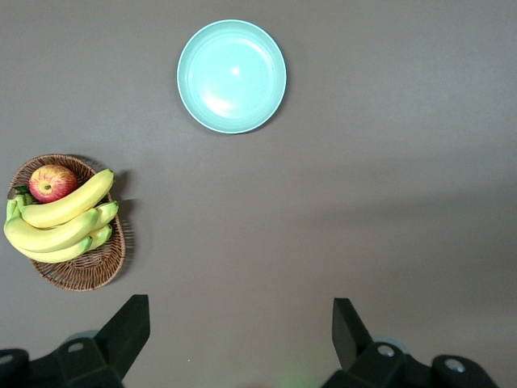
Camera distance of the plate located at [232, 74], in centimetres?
Approximately 58.3 cm.

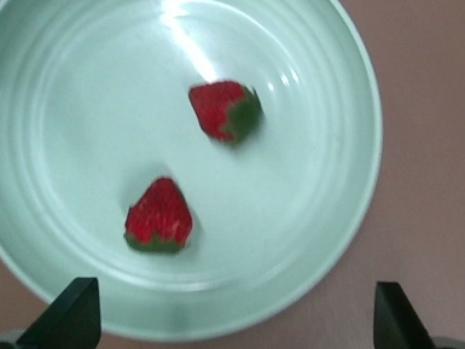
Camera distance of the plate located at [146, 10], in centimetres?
Approximately 23.6 cm.

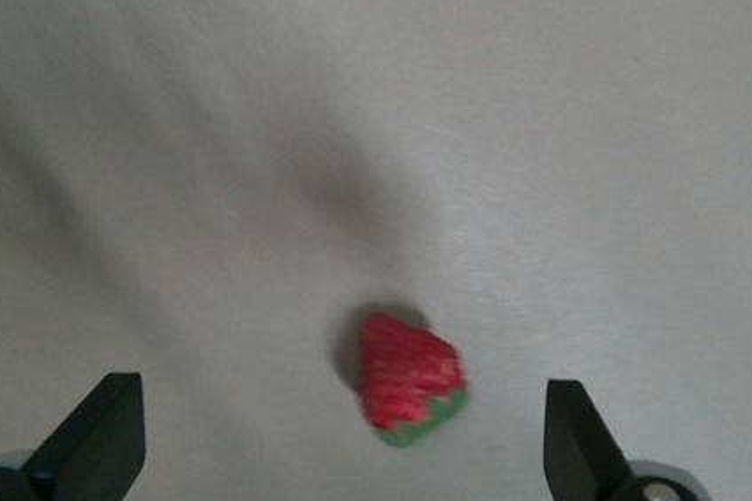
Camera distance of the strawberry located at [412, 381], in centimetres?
Approximately 18.4 cm.

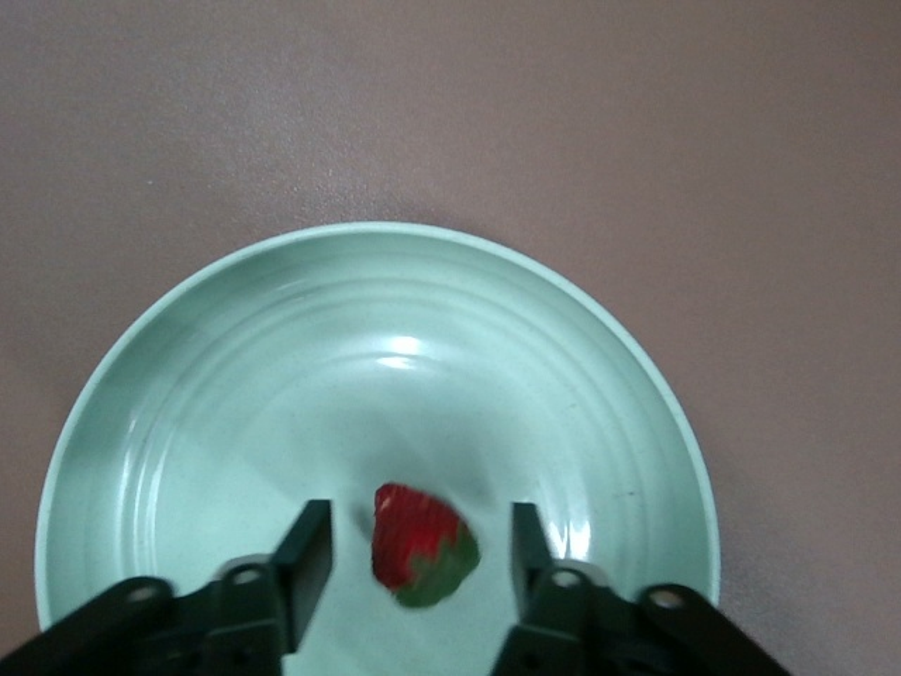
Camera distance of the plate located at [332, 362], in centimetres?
Approximately 17.6 cm.

